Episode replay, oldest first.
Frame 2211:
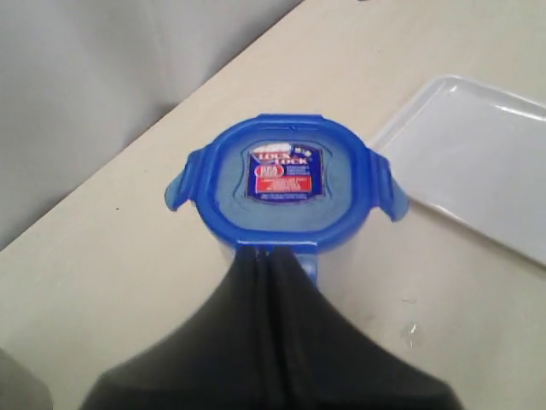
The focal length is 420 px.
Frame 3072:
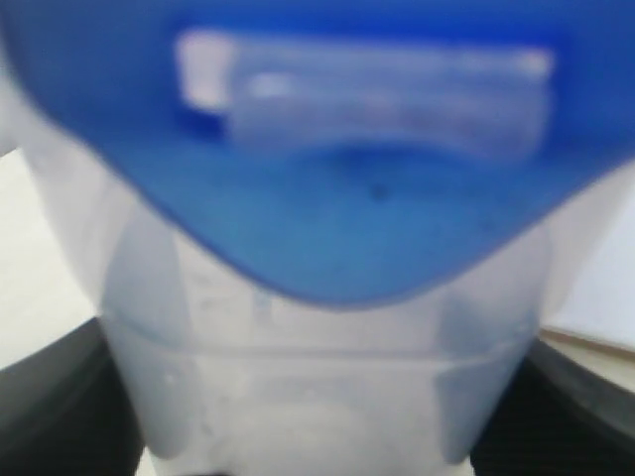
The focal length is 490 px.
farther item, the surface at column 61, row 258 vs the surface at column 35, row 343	surface at column 61, row 258
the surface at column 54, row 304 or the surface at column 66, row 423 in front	surface at column 66, row 423
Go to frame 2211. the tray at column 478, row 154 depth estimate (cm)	41.4
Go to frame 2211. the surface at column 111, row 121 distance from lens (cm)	44.7
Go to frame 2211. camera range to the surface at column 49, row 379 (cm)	31.8
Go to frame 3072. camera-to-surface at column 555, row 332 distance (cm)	23.4
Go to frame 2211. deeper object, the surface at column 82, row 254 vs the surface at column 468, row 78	surface at column 468, row 78
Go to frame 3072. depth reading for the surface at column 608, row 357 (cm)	22.1
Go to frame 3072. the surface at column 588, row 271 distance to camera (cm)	26.9
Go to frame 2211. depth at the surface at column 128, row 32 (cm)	41.5
